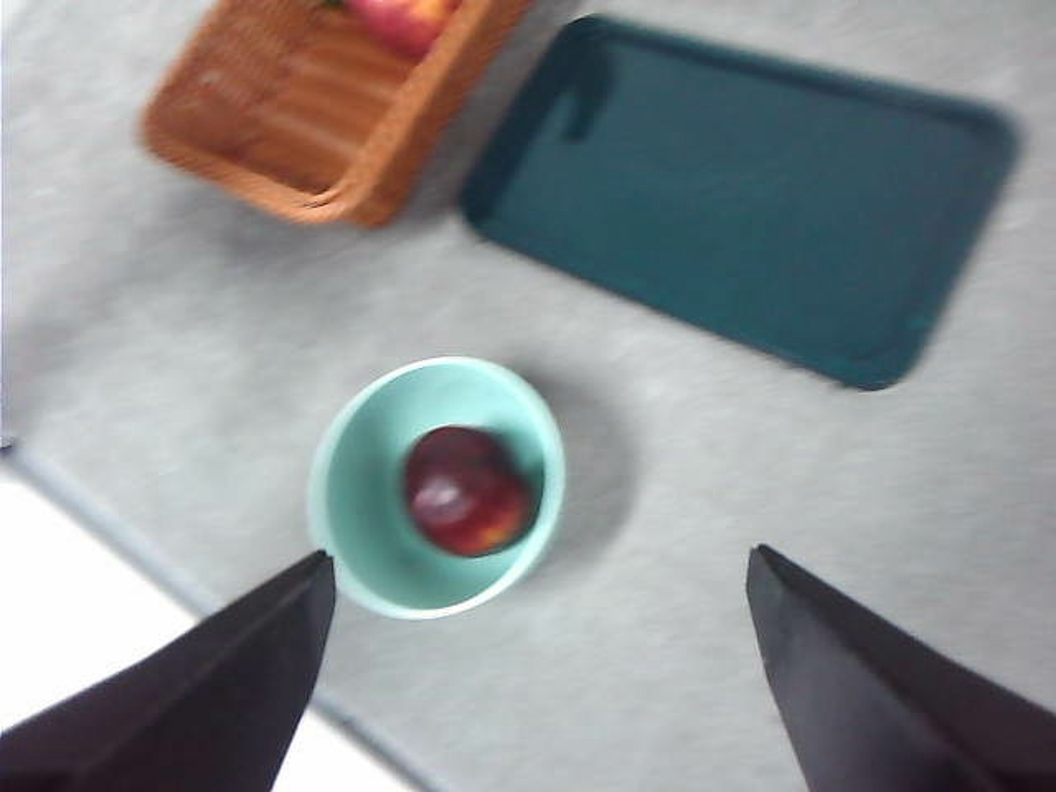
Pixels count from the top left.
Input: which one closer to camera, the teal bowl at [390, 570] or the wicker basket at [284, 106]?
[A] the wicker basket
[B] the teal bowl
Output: B
